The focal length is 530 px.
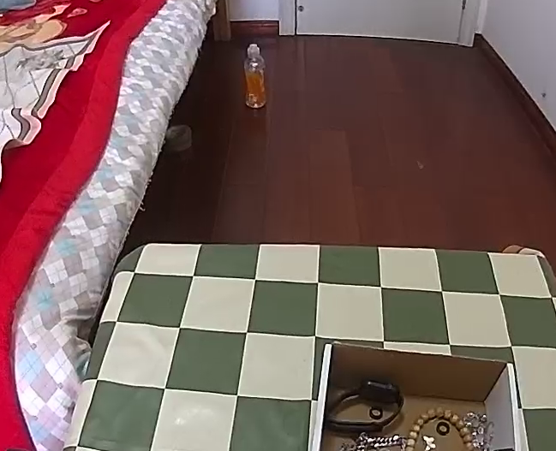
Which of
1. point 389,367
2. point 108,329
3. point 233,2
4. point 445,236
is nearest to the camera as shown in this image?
point 389,367

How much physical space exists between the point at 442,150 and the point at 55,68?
1.211 m

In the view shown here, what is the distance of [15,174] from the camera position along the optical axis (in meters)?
0.731

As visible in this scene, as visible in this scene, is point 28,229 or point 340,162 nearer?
point 28,229

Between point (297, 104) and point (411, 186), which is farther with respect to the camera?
point (297, 104)

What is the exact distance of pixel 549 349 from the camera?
55.1 cm

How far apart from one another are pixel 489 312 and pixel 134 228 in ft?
3.355

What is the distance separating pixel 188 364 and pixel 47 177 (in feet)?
1.273

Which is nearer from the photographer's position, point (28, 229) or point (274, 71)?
point (28, 229)

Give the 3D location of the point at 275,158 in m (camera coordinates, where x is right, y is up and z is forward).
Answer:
(-0.007, 0.208, 1.630)

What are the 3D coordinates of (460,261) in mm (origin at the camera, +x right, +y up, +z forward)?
(238, -42, 658)

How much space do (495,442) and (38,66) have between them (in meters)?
1.116

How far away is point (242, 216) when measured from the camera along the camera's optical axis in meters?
1.425

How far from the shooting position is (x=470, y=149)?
1699 mm

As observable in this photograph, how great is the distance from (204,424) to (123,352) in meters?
0.131

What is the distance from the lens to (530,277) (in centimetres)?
63.8

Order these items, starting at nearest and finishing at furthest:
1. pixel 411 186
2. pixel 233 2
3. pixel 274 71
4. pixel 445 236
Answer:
pixel 445 236
pixel 411 186
pixel 274 71
pixel 233 2

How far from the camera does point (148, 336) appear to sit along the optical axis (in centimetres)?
56.8

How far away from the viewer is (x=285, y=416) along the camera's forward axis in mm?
496

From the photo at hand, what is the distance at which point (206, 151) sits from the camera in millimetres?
1666

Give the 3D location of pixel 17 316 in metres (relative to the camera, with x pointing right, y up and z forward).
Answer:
(-0.300, -0.098, 0.547)

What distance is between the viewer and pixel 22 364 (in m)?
0.526
